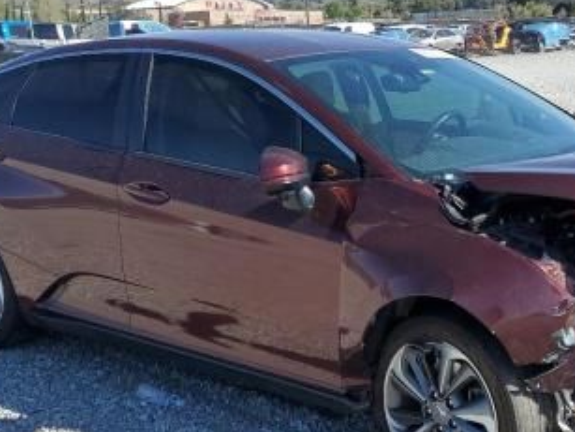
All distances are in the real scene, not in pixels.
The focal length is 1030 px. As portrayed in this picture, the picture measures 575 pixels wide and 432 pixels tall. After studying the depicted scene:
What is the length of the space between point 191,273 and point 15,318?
1.58 metres

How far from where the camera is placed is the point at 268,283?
4201 millimetres

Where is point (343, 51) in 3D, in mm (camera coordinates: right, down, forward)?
(263, -765, 4801)

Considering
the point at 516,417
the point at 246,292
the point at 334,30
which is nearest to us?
the point at 516,417

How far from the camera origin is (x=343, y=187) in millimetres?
3979

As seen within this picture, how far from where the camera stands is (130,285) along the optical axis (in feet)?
15.9

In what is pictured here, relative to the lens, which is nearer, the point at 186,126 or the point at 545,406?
the point at 545,406

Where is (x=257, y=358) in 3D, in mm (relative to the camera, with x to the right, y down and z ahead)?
(-126, 603, 4345)

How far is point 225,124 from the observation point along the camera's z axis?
178 inches

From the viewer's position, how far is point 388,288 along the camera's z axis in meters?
3.76

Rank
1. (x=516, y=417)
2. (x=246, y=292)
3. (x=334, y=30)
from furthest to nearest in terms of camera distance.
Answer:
(x=334, y=30) > (x=246, y=292) > (x=516, y=417)

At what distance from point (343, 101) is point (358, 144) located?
1.11ft

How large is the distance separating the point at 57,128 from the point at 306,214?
5.98 feet

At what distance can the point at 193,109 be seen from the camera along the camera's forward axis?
4683 mm

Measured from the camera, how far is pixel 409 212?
3779 mm

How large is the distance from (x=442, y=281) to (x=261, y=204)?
0.93 m

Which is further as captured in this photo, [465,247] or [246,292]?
[246,292]

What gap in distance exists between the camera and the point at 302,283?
4081 millimetres

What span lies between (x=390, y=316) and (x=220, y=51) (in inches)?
61.0

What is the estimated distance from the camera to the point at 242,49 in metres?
4.67

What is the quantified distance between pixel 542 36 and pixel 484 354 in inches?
1824

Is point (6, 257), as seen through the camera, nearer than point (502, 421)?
No

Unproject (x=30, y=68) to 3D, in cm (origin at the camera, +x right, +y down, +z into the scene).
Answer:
(-137, -79, 567)
